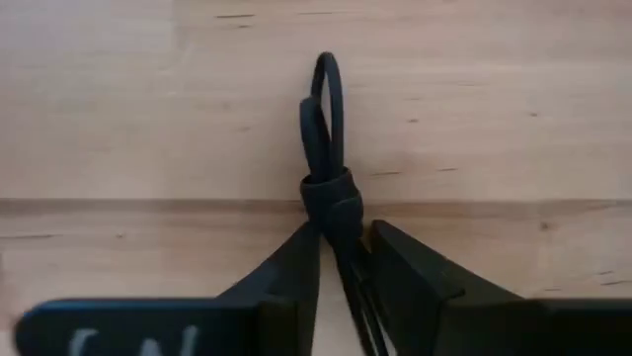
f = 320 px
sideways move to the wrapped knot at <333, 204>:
0.6 cm left.
